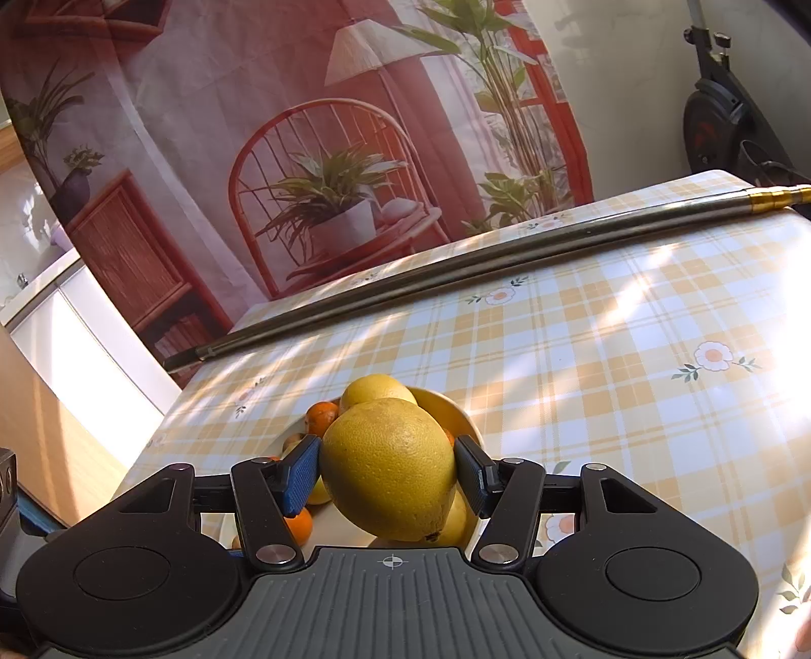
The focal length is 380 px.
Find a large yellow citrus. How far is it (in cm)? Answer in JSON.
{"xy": [391, 467], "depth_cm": 11.3}
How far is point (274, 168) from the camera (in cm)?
67.8
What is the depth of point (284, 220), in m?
0.736
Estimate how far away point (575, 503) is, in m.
0.082
